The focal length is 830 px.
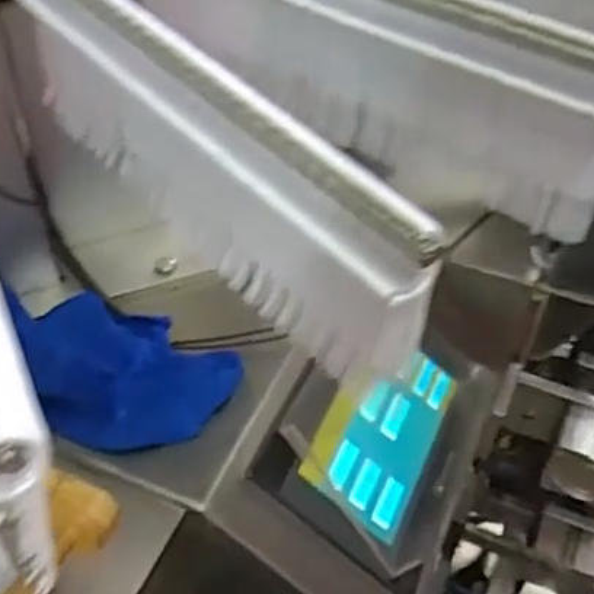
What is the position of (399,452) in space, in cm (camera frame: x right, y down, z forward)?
(7.3, 11.1, 59.5)

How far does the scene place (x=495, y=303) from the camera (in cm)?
65.7

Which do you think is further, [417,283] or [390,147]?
[390,147]

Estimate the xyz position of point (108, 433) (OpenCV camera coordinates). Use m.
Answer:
(-0.119, 0.086, 0.511)

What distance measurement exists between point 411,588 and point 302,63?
0.38 meters

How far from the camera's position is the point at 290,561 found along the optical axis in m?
0.53

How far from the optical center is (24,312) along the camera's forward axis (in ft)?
1.80

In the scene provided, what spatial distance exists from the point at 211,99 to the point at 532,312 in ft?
1.52

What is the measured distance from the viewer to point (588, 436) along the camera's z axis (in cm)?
74.0

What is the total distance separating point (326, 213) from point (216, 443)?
335 mm

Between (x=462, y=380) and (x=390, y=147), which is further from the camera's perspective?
(x=462, y=380)

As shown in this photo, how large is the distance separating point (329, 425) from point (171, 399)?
111 millimetres

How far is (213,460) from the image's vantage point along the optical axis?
530 millimetres

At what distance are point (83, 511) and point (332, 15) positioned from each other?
231mm

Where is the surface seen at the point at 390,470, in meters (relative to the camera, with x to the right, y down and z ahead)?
(0.066, 0.123, 0.586)

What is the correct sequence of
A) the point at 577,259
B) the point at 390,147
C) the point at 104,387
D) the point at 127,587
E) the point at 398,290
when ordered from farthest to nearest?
the point at 577,259 > the point at 104,387 > the point at 127,587 > the point at 390,147 > the point at 398,290

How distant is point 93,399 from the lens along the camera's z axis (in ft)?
1.68

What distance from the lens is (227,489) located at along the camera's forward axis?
512mm

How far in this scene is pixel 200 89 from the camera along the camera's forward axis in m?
0.25

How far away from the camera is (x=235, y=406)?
1.776 ft

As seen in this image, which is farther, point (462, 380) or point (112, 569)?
point (462, 380)

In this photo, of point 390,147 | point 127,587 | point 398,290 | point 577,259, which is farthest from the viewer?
point 577,259
